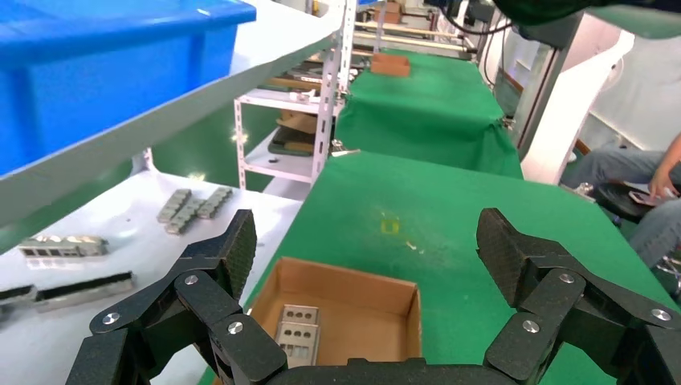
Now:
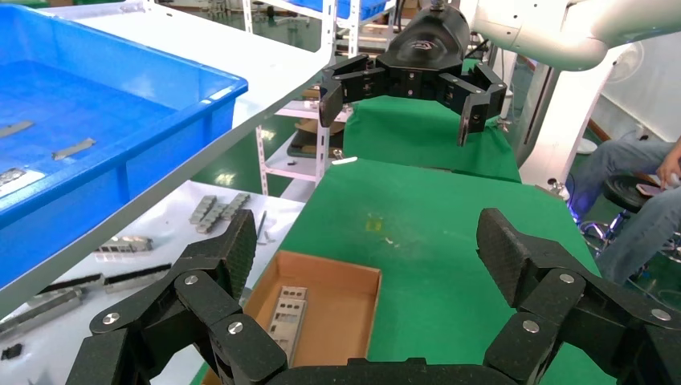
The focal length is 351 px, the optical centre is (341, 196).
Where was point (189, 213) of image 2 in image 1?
[156, 210]
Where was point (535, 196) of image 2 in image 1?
[563, 198]
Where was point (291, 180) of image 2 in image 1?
[272, 179]
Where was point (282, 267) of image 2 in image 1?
[284, 279]
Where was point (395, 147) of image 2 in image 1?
[391, 145]
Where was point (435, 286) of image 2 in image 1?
[478, 304]
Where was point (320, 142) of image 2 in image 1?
[321, 128]
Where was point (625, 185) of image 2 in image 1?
[619, 192]
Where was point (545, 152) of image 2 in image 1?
[539, 157]
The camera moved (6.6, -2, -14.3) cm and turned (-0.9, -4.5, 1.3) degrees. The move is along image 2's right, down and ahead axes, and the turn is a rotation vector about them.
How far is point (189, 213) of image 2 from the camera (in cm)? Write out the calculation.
Match in image 1: (156, 210)
Lens distortion: small
With the camera's turn undone = (156, 210) rotated by (0.9, 4.5, -1.3) degrees = (190, 208)
Shift in y = 208 − 213 = -5 px, too small to triangulate
Estimated depth ≈ 93.4 cm
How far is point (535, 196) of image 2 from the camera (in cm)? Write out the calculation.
Match in image 1: (563, 198)
Lens distortion: small
With the camera's turn undone = (563, 198) rotated by (0.9, 4.5, -1.3) degrees = (604, 187)
Shift in x = 604 − 535 = 69 px
Pixels from centre = 604 − 341 = 263 px
Depth = (focal length × move right − pixels from centre × move ahead) / shift = (351 × 6.6 − 263 × (-14.3)) / 69 = (2316.6 − (-3760.9)) / 69 = 6077.5 / 69 = 88.1 cm
